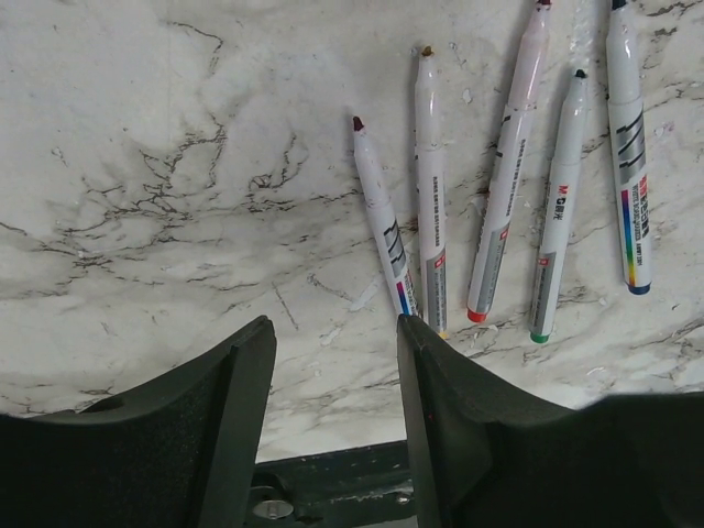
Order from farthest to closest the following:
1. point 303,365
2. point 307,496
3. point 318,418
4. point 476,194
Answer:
point 307,496, point 318,418, point 303,365, point 476,194

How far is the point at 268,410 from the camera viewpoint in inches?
9.81

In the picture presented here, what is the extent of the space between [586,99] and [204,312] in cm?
17.2

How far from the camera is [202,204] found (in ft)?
0.53

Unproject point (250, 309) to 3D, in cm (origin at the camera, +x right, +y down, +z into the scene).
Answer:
(-4.8, 1.8, 19.7)

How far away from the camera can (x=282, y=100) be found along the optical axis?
13.9cm

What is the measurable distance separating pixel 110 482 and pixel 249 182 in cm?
11.8

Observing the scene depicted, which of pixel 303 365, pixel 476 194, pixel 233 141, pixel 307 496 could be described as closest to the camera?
pixel 233 141

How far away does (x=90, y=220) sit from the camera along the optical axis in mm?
161

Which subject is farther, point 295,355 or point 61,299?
point 295,355

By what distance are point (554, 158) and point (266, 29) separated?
0.11 m

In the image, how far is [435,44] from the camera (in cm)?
13.2

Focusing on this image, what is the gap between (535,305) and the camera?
202mm

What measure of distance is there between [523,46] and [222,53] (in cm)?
9.1

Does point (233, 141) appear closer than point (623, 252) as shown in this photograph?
Yes

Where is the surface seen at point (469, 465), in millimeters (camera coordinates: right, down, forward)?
(16, 28, 62)

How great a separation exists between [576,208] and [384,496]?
0.26 m

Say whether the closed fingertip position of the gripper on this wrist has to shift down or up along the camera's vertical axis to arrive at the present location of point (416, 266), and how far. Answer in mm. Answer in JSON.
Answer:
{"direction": "up", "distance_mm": 20}

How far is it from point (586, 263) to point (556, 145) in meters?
0.07

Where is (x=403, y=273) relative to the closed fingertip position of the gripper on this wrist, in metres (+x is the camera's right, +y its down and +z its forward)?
(0.027, -0.017, 0.030)

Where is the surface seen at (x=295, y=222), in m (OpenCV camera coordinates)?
(-0.024, -0.018, 0.169)

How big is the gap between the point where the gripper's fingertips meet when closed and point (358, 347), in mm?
74

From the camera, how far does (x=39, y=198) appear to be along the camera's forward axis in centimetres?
15.3

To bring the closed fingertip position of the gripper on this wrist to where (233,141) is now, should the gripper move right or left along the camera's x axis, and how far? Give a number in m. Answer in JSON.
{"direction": "left", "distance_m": 0.034}

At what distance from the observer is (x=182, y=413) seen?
0.227 feet

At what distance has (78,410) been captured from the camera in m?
0.23
